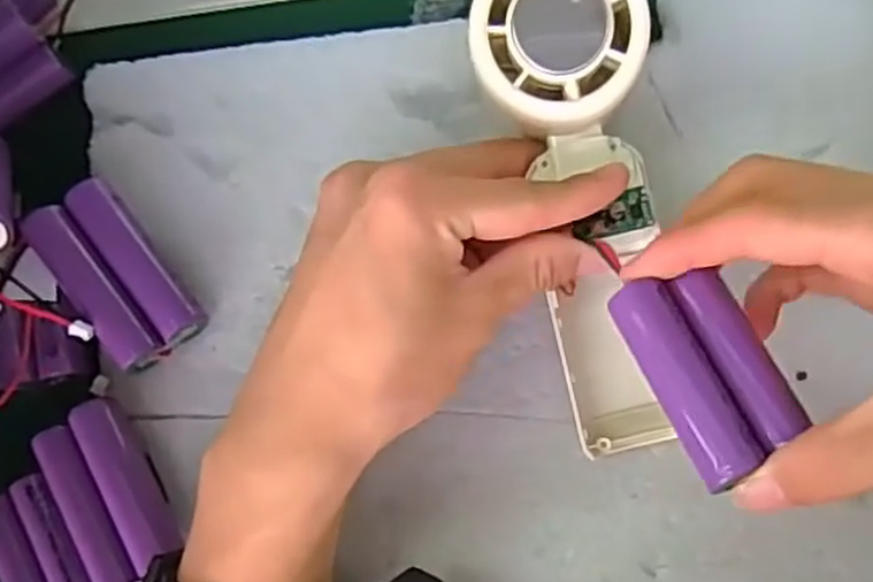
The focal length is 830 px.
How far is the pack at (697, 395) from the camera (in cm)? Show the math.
Edges: (624, 280), (744, 479)
True size ≈ 6.7 cm
Apparent size = √((744 − 624)² + (479 − 280)²) = 232 px
Depth = focal length × true size ÷ apparent size = 830 × 6.7 ÷ 232 = 24.0 cm
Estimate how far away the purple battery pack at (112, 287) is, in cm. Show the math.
Edges: (67, 195), (172, 349)
True size ≈ 6.9 cm
Apparent size = √((172 − 67)² + (349 − 195)²) = 186 px
Depth = focal length × true size ÷ apparent size = 830 × 6.9 ÷ 186 = 30.8 cm
